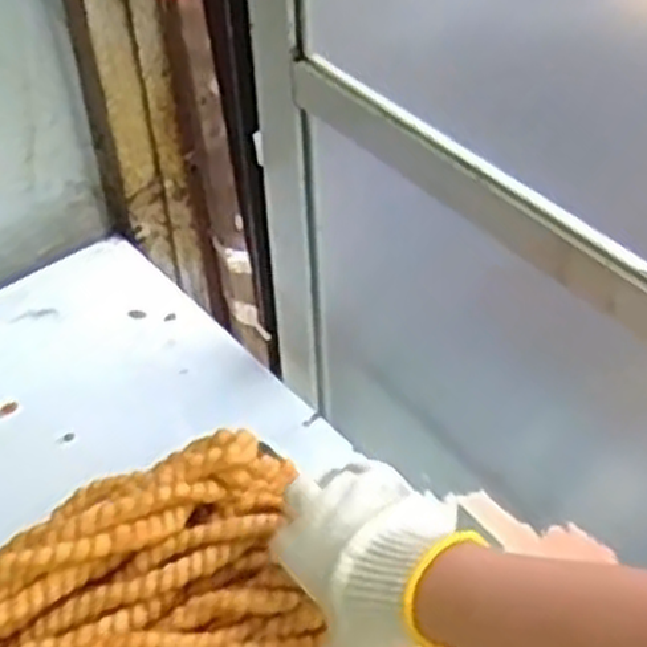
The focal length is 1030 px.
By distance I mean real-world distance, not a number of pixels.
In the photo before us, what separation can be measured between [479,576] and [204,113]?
0.751 m

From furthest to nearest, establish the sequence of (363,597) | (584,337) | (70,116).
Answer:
(70,116) → (584,337) → (363,597)

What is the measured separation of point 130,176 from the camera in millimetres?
1150

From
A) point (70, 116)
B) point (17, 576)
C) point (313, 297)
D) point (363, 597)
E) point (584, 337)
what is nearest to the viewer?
point (363, 597)

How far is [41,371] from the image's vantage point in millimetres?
1035

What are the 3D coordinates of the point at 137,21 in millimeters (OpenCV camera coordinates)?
(-188, -305, 1042)

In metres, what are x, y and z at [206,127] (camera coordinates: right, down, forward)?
(-0.129, -0.216, 1.137)

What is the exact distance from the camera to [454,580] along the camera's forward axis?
50.2 cm

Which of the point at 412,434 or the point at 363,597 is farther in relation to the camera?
the point at 412,434

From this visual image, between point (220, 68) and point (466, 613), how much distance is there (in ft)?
2.457

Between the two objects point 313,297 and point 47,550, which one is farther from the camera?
point 313,297

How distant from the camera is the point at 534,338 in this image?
91.3 centimetres

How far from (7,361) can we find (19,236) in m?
0.179

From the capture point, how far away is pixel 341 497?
614 millimetres

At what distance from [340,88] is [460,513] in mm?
389

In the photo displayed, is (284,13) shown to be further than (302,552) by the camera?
Yes

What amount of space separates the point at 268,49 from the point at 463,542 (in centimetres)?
43.7

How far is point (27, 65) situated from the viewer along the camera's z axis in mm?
1063

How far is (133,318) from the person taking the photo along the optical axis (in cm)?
108.1

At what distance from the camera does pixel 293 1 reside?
74.8 cm

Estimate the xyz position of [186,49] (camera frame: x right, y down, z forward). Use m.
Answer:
(-0.144, -0.287, 1.077)

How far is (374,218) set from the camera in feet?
2.921
